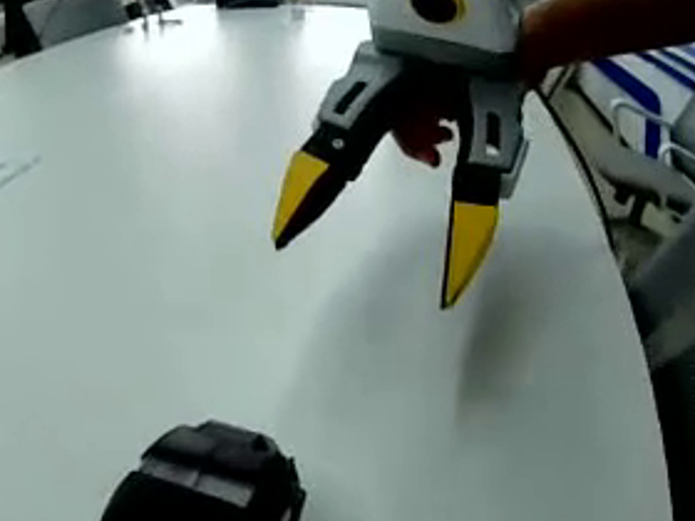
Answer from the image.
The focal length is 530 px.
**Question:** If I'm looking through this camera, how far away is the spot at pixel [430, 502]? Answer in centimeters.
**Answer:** Roughly 22.1 centimeters from the viewpoint.

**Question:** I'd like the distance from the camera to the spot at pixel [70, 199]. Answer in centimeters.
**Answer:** 43.6 centimeters from the camera.

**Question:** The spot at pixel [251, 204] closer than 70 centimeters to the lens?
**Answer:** Yep

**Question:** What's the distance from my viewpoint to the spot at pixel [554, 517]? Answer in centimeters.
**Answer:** Roughly 21.9 centimeters from the viewpoint.

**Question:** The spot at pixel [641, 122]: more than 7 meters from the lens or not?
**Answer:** Nope

